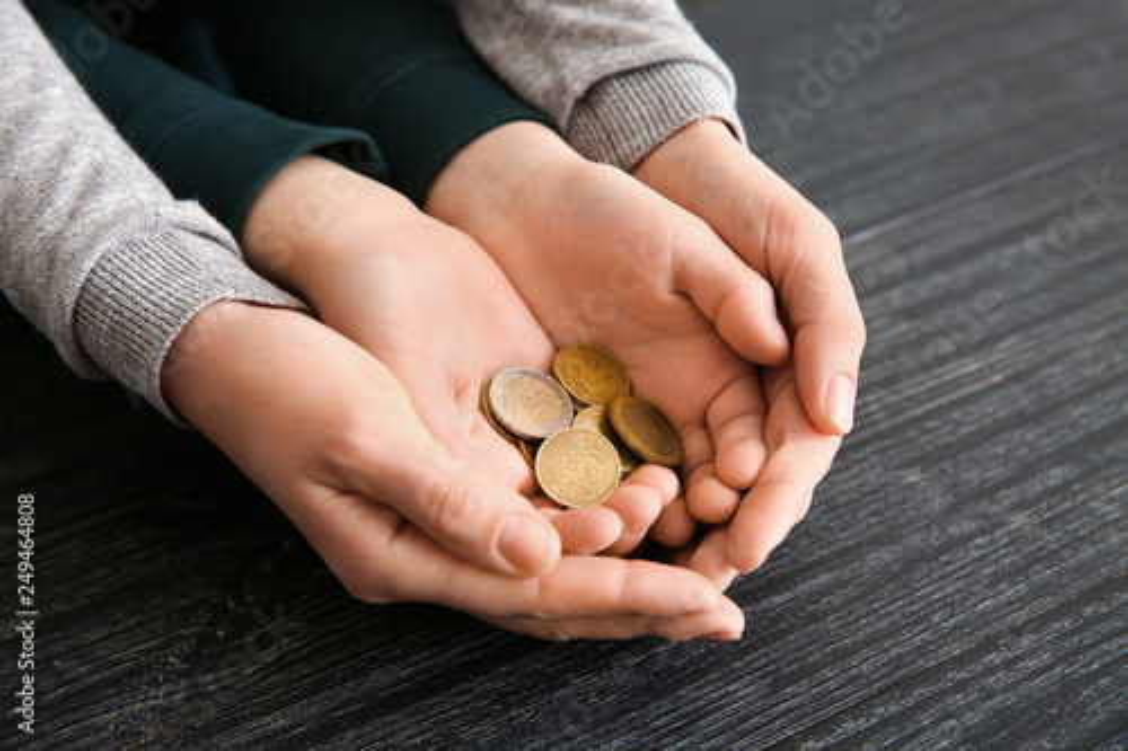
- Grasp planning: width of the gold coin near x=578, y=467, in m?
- Looks like 0.024 m.
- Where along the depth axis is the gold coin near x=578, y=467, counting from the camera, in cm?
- It's about 44.8 cm away.
